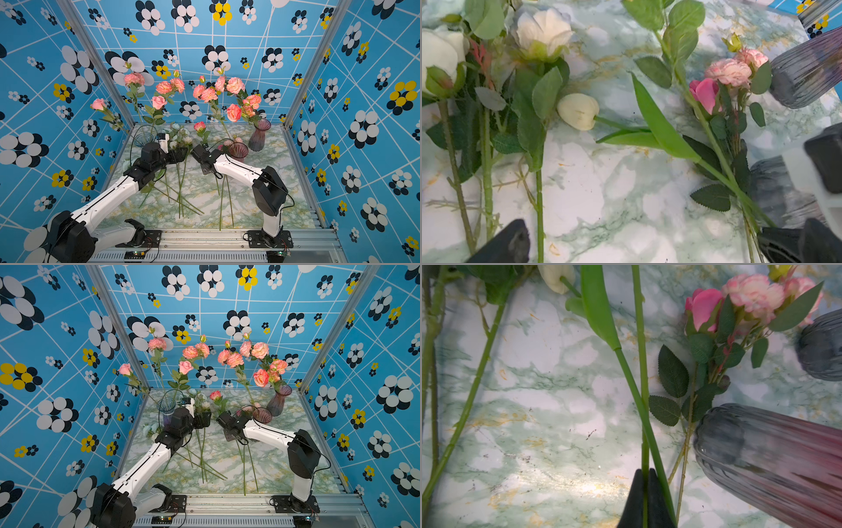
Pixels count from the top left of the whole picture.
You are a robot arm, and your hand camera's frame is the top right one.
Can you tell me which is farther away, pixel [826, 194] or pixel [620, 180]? pixel [620, 180]
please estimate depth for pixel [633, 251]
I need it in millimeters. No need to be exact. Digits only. 318
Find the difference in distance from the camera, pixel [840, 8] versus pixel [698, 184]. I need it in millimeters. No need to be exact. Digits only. 288
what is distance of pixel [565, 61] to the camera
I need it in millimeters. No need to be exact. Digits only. 361
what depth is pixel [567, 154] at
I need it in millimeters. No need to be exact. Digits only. 322
